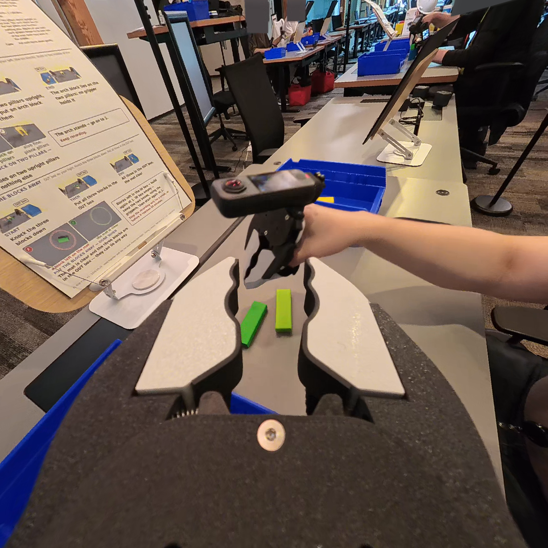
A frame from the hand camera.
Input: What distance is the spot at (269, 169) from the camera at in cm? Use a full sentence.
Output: The z-distance from the camera to the spot at (269, 169) is 92.2 cm.
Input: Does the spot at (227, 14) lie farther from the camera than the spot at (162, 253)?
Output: Yes.
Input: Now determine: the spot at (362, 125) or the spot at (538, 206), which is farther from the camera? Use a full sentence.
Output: Checking the spot at (362, 125) against the spot at (538, 206), the farther from the camera turns out to be the spot at (538, 206).
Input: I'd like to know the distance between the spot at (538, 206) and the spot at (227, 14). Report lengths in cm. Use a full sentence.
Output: In the real scene, the spot at (538, 206) and the spot at (227, 14) are separated by 315.4 cm, point to point.
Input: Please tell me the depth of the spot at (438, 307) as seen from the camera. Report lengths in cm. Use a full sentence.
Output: The distance from the camera to the spot at (438, 307) is 43.0 cm.
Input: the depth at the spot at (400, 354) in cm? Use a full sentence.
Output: The distance from the camera to the spot at (400, 354) is 7.2 cm.
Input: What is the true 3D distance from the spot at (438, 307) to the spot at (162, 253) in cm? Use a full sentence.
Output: Measured in 3D, the distance from the spot at (438, 307) to the spot at (162, 253) is 64.3 cm.
